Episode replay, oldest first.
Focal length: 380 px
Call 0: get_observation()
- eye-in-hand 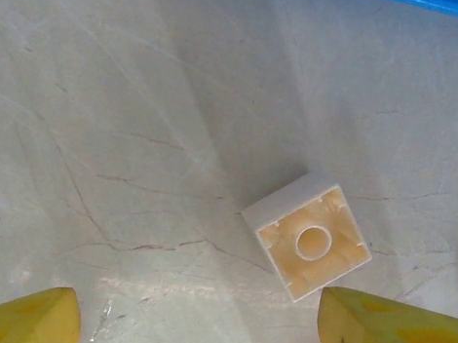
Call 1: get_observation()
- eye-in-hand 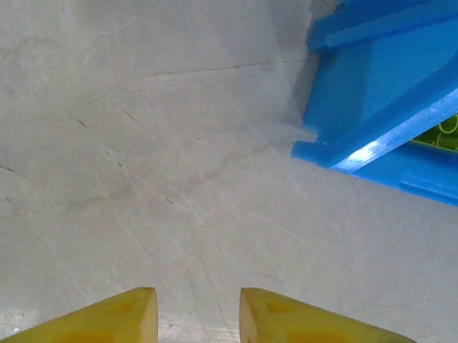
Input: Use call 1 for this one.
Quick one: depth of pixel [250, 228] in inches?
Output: Approx. 8.6 inches
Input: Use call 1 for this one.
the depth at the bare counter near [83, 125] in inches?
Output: Approx. 7.2 inches
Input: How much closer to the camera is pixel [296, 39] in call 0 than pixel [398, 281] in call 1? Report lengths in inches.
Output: 4.8 inches
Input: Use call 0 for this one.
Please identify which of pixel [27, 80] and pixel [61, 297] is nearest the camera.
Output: Pixel [61, 297]
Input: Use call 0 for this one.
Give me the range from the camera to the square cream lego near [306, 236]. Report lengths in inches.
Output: Approx. 5.2 inches
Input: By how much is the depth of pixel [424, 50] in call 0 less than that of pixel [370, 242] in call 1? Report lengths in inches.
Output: 3.9 inches
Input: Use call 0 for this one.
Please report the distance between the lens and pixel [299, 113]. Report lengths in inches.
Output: Approx. 5.6 inches
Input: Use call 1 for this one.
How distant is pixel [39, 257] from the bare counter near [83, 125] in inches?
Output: Approx. 2.8 inches
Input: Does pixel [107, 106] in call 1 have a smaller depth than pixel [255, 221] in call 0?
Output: No
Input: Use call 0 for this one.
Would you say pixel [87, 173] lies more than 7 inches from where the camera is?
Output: No
